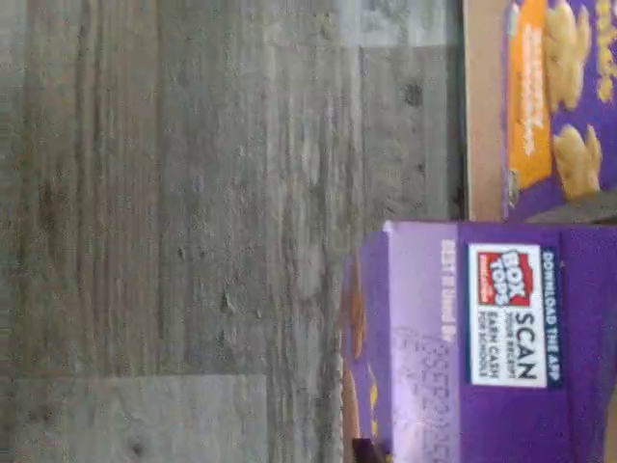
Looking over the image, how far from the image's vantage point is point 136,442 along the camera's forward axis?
426mm

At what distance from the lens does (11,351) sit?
431 millimetres

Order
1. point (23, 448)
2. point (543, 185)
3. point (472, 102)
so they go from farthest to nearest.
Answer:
point (23, 448) → point (472, 102) → point (543, 185)

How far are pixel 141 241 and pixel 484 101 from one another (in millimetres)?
264

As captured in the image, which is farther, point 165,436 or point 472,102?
point 165,436

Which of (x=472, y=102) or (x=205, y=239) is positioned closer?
(x=472, y=102)

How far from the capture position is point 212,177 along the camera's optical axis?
44.3 cm

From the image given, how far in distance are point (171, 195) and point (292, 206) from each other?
0.304 ft

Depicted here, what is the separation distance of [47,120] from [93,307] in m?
0.147

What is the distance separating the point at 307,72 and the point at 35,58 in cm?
20.9

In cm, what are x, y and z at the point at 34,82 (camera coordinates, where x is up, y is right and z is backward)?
(12.2, -21.7, -44.8)

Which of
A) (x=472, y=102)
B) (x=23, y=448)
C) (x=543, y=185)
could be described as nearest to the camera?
(x=543, y=185)

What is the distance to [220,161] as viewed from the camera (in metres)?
0.444

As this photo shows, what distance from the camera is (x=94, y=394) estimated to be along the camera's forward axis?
0.429 meters

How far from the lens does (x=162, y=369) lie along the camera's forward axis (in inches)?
16.96

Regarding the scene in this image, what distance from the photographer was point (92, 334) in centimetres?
43.3

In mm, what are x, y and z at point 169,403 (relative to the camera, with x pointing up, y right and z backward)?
(-118, -108, -429)

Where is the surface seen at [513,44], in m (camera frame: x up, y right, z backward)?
(0.117, 0.117, -0.348)

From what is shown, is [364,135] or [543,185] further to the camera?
[364,135]

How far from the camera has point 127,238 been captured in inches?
17.27

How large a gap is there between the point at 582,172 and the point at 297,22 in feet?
0.904

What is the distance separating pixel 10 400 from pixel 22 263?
0.100m

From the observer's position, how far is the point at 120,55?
0.450m
